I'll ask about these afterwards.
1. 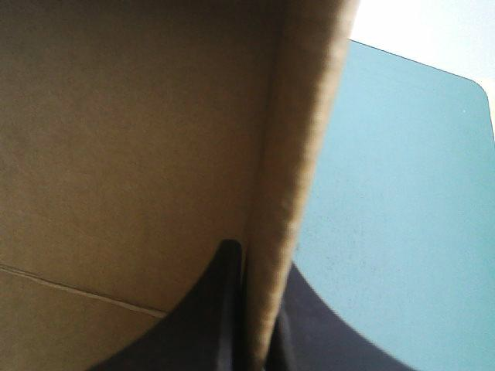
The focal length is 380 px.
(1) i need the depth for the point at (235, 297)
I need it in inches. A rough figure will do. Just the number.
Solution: 4
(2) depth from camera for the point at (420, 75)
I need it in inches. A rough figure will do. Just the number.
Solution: 24
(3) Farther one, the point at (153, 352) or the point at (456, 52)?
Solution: point at (456, 52)
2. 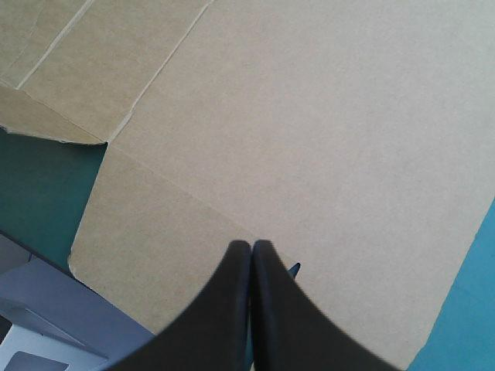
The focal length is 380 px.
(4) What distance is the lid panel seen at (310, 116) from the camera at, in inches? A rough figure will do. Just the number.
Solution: 12
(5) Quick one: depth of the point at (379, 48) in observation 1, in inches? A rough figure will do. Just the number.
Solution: 24
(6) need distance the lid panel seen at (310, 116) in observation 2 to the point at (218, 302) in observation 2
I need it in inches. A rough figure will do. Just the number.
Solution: 10
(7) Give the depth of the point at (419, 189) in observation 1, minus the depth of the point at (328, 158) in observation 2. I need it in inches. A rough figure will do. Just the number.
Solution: 9
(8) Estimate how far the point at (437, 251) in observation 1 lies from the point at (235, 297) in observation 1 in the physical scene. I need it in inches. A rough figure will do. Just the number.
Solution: 19
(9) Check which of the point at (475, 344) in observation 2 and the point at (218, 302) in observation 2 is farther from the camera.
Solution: point at (475, 344) in observation 2
